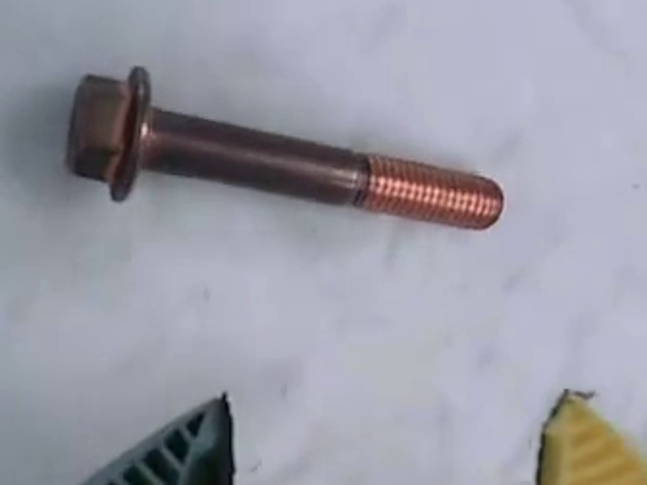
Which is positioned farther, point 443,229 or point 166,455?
point 443,229

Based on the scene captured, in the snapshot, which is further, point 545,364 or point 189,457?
point 545,364

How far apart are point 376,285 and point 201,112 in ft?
0.144

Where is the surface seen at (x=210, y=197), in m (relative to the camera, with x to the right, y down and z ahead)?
(-0.019, -0.008, 0.147)

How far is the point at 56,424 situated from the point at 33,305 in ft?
0.070

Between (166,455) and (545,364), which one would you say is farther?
(545,364)

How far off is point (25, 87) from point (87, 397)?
53 mm

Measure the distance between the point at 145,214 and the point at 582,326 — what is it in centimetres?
8.5

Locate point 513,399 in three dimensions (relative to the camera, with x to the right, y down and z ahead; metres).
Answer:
(0.036, 0.030, 0.167)

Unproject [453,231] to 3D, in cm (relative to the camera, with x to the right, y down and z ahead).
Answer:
(2.4, -0.2, 15.9)

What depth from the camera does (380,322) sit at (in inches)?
6.23

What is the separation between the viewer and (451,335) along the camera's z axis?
16.2 cm

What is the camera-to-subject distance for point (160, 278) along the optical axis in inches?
5.79

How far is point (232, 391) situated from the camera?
15.3 cm

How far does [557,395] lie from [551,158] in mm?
46

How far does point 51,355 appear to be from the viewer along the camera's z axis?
5.69 inches

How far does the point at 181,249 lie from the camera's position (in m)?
0.147

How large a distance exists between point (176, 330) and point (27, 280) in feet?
0.086

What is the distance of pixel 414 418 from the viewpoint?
163 mm

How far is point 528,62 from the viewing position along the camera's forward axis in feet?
0.516

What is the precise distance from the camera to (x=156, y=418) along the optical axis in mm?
151
